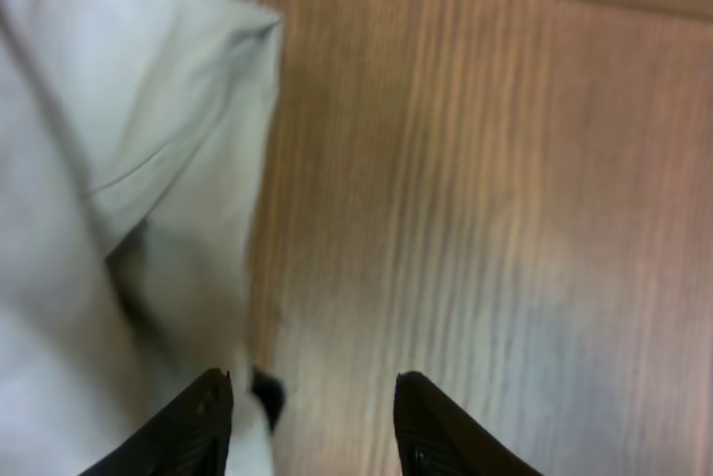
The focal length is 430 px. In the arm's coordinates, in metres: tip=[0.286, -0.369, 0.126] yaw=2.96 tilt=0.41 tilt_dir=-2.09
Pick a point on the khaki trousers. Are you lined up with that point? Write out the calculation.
Khaki trousers: at (12, 238)
Spot straight below the gripper: (276, 292)
Gap right in the image ≈ -0.123 m
Gap up in the image ≈ 0.028 m
Image right, in the arm's axes = (cos(yaw), sin(yaw)) = (cos(2.96), sin(2.96)) = (-0.984, 0.181)
Image up, in the arm's axes = (-sin(yaw), cos(yaw)) = (-0.181, -0.984)
Move = gap right * image right + gap up * image up = -0.123 * (-0.984, 0.181) + 0.028 * (-0.181, -0.984) = (0.116, -0.050) m
Goal = tip + move = (0.286, -0.369) + (0.116, -0.050) = (0.402, -0.419) m
Length of the move = sqrt(0.116^2 + (-0.050)^2) = 0.126 m
Lined up (within 0.02 m)? 0.126 >= 0.02, so no
